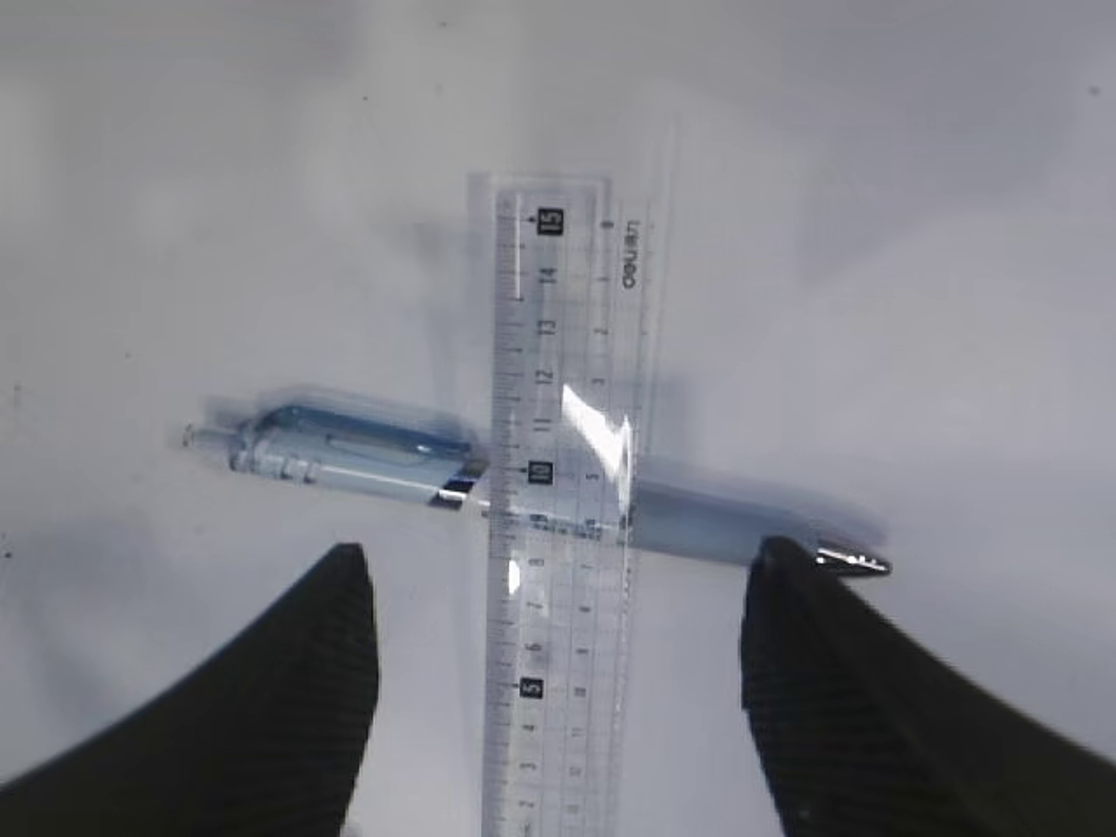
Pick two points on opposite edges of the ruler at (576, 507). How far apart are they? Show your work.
True size ~ 2.9 cm
Endpoints: (490, 506), (628, 508)
Size in the image = sqrt((628 - 490)**2 + (508 - 506)**2) = 138 px
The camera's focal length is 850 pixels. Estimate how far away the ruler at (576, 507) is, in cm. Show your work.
Depth = focal length * true size / size in the image = 850 * 2.9 / 138 = 17.9 cm
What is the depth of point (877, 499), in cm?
18.2
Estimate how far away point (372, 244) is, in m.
0.179
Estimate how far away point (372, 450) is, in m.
0.181
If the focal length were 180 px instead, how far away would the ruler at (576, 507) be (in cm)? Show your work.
Depth = focal length * true size / size in the image = 180 * 2.9 / 138 = 3.8 cm
